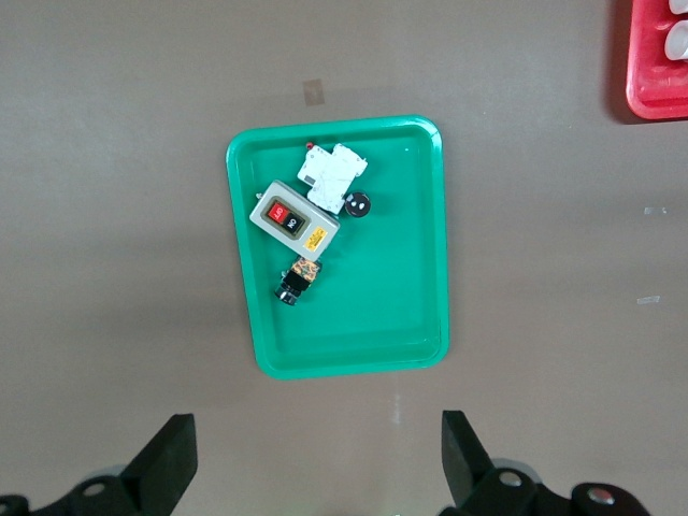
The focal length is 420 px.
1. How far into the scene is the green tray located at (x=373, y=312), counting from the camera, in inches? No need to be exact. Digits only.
23
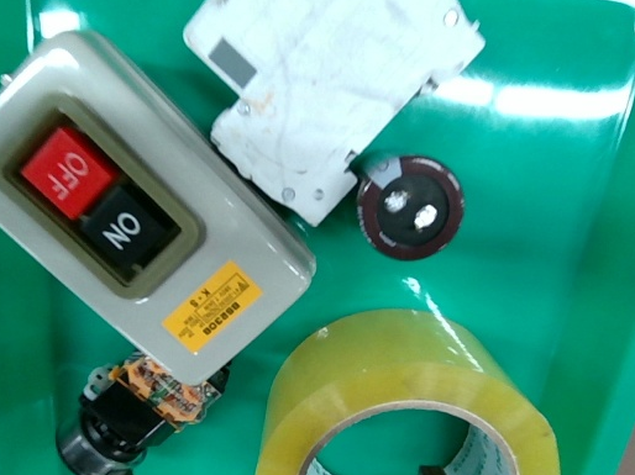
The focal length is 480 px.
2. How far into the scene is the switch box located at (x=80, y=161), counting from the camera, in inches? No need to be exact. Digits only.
5
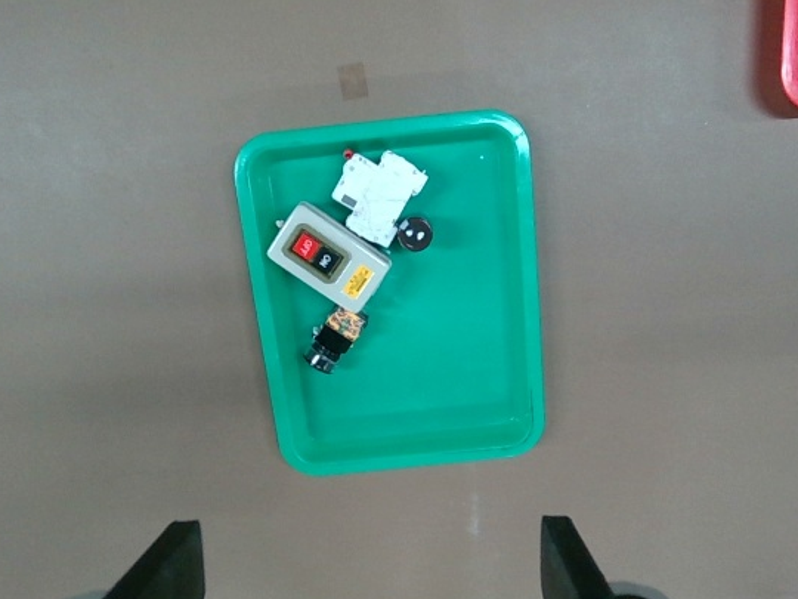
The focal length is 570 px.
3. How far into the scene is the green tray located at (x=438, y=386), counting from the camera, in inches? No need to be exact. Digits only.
23
